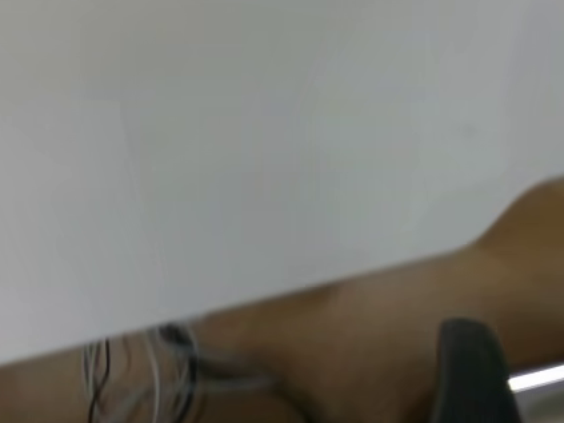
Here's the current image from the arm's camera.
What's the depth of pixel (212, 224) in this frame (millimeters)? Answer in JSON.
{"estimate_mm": 460}
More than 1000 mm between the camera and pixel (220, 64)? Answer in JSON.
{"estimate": false}
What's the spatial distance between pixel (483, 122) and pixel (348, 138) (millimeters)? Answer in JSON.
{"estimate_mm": 76}
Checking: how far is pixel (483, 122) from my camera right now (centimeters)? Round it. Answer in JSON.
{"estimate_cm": 45}
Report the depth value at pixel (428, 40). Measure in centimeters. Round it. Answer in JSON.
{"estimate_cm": 46}
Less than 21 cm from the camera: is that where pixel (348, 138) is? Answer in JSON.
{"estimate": false}
